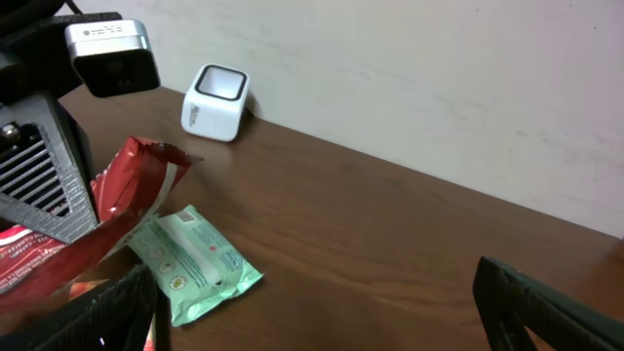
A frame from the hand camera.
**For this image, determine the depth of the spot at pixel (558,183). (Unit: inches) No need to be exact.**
I'd say 23 inches.

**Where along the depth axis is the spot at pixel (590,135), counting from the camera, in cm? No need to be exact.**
Its depth is about 54 centimetres.

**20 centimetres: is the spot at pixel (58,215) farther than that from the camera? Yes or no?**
No

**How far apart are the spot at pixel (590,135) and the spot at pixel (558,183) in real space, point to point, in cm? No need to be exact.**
approx 10 centimetres

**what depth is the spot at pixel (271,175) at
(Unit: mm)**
That's 464 millimetres.

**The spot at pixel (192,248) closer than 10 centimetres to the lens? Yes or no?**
No

